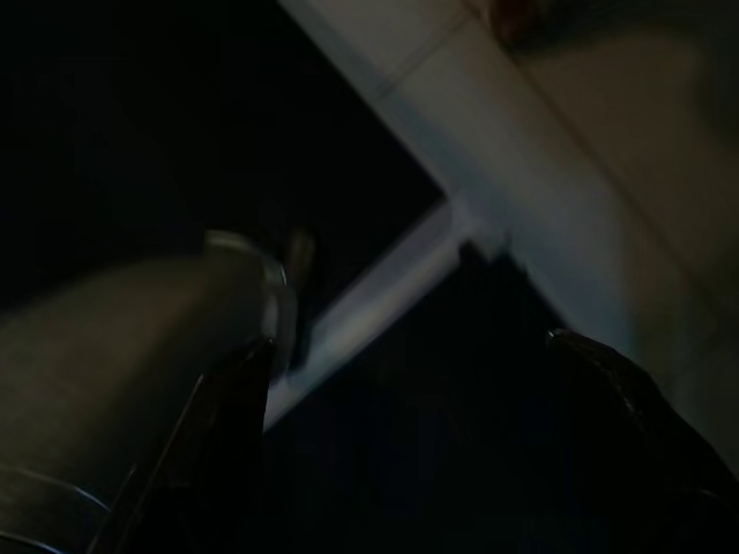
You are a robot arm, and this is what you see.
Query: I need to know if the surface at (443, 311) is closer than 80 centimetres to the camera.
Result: Yes.
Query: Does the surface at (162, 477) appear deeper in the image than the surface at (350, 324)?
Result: No.
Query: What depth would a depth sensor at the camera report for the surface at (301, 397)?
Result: ~44.1 centimetres.
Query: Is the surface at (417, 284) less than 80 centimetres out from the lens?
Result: Yes.
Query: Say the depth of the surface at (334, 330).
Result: ~43.6 centimetres.
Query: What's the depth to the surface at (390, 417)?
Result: ~43.2 centimetres.
